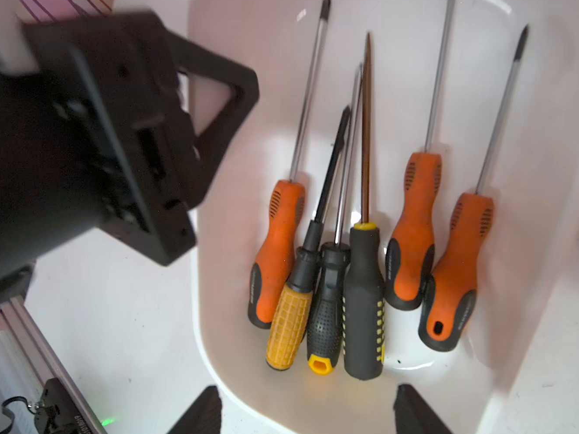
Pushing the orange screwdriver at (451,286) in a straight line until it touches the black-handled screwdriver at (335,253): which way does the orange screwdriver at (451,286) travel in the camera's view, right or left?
left
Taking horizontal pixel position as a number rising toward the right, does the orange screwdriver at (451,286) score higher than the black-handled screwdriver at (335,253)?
yes
